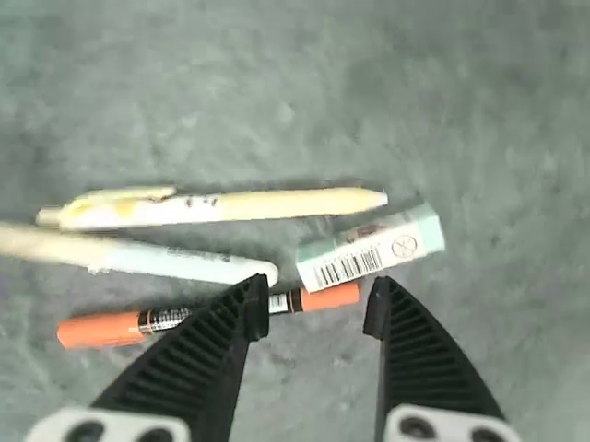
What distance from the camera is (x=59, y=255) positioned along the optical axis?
183 mm

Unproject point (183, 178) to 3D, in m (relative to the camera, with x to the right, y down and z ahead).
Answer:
(-0.052, -0.019, 0.179)

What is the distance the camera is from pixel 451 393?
83 mm

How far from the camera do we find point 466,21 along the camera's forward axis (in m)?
0.157

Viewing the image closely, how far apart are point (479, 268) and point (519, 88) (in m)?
0.077

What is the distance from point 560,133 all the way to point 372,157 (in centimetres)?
7.5

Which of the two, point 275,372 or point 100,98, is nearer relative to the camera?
point 100,98

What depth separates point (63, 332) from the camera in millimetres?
197

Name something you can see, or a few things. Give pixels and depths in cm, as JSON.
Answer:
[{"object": "small mint-green labelled eraser", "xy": [369, 250], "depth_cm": 17.0}]

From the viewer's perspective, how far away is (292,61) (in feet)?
0.536

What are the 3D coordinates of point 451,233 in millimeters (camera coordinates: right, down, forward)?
(65, 5, 183)

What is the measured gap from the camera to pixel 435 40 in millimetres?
160

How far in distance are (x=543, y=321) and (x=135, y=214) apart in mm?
192

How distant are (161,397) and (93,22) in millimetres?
148

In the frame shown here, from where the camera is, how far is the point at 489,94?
165mm

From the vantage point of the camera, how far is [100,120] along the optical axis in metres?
0.173

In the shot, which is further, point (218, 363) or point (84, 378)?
point (84, 378)

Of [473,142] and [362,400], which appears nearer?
[473,142]
